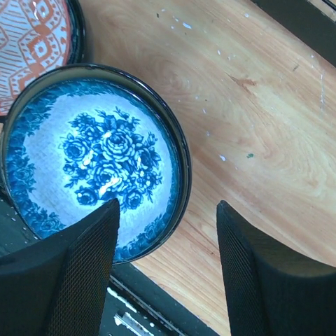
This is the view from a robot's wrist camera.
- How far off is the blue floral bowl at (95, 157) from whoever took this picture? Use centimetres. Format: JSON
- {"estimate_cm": 23.7}
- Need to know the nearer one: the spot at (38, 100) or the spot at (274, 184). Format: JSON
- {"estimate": "spot at (38, 100)"}
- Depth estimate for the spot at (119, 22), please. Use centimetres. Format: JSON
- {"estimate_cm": 28.1}
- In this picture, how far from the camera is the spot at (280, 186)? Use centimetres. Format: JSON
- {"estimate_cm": 27.4}
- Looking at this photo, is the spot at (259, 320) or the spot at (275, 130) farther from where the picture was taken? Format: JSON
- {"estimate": "spot at (275, 130)"}
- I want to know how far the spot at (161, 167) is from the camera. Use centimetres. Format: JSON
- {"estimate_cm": 21.6}
